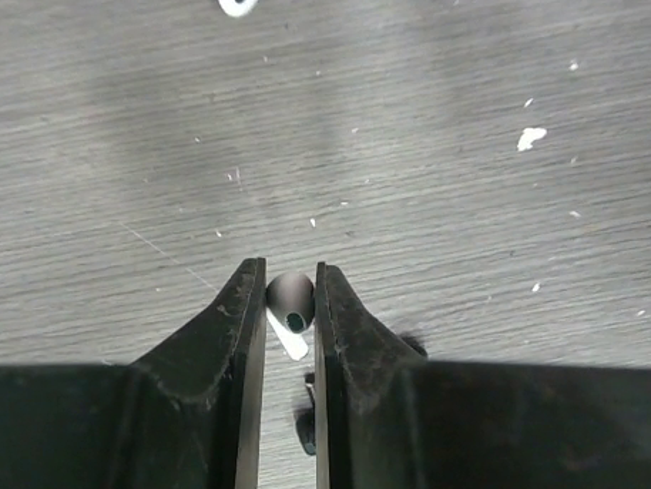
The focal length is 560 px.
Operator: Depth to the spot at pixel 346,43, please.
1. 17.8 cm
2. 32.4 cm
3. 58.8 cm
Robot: 1
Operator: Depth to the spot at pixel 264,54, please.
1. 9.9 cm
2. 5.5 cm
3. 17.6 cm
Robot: 3
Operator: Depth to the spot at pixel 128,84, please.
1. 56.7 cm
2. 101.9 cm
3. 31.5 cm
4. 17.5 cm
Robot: 4
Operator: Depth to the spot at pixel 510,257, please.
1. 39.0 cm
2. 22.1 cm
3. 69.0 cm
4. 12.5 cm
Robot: 2
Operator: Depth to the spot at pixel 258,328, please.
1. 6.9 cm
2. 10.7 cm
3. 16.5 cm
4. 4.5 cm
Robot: 2
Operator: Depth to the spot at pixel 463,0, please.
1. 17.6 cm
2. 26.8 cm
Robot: 1
